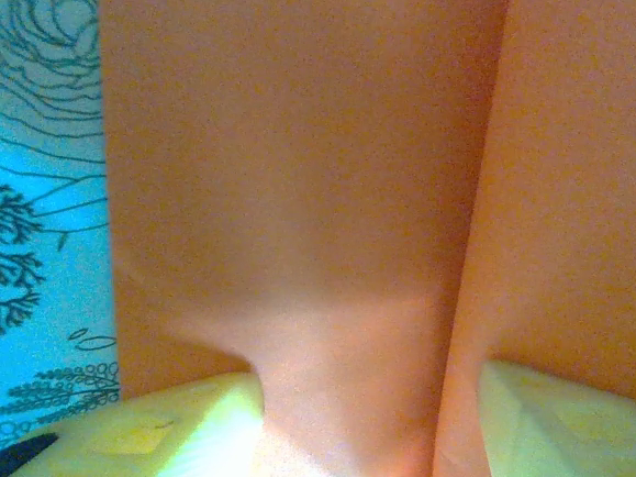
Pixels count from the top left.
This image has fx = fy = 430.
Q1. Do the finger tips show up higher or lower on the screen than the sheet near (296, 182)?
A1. lower

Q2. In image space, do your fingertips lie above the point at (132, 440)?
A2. yes

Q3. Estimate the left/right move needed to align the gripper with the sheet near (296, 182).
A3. left by 0.5 in

